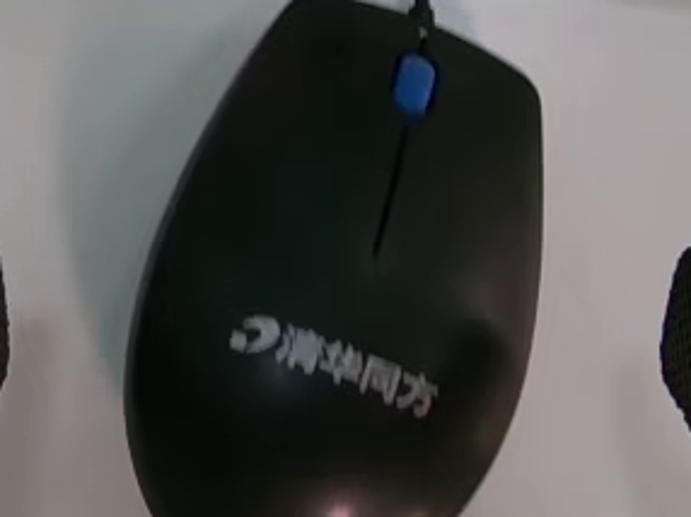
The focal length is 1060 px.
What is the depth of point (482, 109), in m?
0.190
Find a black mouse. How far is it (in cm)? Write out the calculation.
Pixel: (334, 324)
Endpoints: (148, 261), (528, 356)
Apparent size = sqrt((528 - 148)**2 + (356 - 261)**2) = 392 px
Physical size ~ 6.4 cm
Distance = focal length * physical size / apparent size = 1060 * 6.4 / 392 = 17.3 cm
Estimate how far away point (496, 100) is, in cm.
19.2
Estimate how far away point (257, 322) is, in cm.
16.3
